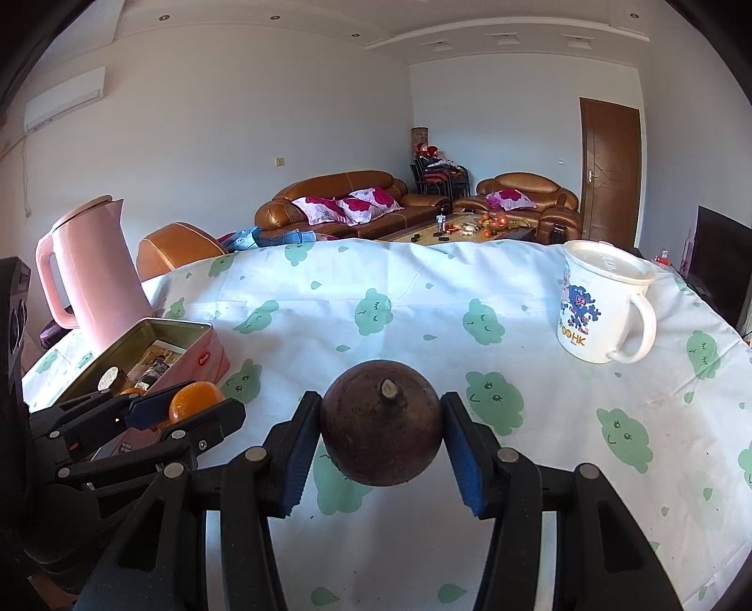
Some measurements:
If this photo were flipped horizontally, which side of the white mug would the round dark purple-brown fruit at [382, 425] appear on, left or right? right
Suppose the white mug were placed in the round dark purple-brown fruit at [382, 425]'s spot. Would it appear larger in the camera image than it does now? yes
Cutting a strip off one side of this photo to lose the white mug but keep the round dark purple-brown fruit at [382, 425], which side should I cut, right or left? right
If you ran a tape measure from the lens to each object, which of the round dark purple-brown fruit at [382, 425] or the white mug would give the larger reading? the white mug
